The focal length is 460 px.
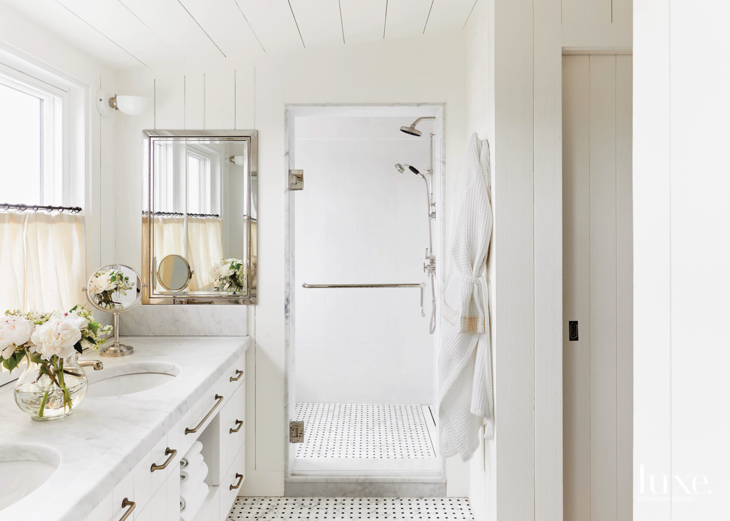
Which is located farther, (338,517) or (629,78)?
(338,517)

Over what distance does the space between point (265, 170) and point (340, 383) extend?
1.85 m

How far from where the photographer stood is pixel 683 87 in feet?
1.61

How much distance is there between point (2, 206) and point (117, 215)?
698 mm

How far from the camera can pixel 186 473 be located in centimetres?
154

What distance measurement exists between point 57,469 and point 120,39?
68.4 inches

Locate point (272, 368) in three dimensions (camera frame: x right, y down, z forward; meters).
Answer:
(-0.47, 0.55, 2.33)

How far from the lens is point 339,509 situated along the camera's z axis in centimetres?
222

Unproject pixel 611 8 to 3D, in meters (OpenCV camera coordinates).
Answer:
(0.91, -0.93, 1.71)

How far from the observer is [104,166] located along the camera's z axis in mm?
2234

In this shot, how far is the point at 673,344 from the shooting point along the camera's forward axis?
0.51 m

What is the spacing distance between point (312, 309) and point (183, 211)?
1.41m

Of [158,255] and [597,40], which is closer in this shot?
[597,40]

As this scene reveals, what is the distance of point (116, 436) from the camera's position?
3.84 ft

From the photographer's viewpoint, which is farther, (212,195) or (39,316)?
(212,195)

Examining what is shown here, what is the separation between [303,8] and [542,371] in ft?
5.61

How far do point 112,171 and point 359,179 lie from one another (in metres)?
1.65

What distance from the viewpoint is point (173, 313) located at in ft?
7.66

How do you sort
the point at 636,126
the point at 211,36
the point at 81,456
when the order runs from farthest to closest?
the point at 211,36
the point at 81,456
the point at 636,126

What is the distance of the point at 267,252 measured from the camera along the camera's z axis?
2.33 metres

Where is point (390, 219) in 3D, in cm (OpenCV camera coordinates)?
(19, -31, 341)

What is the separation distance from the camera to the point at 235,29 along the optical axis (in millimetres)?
2002

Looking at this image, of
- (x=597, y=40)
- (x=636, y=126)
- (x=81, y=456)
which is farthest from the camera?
(x=597, y=40)
